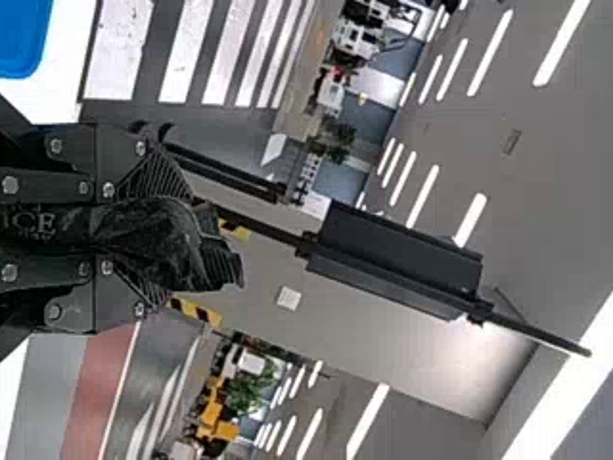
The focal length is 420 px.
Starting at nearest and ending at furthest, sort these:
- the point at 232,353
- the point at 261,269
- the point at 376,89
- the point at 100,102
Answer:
the point at 100,102 → the point at 261,269 → the point at 232,353 → the point at 376,89

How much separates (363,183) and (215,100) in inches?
343.73

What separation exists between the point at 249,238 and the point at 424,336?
1.21 m

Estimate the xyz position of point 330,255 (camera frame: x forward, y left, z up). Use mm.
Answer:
(1659, -98, -103)

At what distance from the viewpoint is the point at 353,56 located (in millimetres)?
8395

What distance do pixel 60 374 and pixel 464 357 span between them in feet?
8.20

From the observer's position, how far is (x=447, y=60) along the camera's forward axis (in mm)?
8272

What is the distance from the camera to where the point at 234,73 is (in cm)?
354.4

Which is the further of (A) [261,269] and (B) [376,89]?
(B) [376,89]

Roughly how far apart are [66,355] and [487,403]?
103.93 inches

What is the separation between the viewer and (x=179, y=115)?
278.9 centimetres

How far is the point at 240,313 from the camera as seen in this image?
2595mm

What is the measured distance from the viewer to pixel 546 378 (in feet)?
7.41

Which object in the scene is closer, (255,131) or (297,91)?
(255,131)

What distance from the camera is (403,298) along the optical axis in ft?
5.82

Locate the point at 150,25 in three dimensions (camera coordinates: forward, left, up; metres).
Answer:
(2.028, 0.758, 0.996)

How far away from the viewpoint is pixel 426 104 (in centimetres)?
858.9

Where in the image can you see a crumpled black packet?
(158,238)
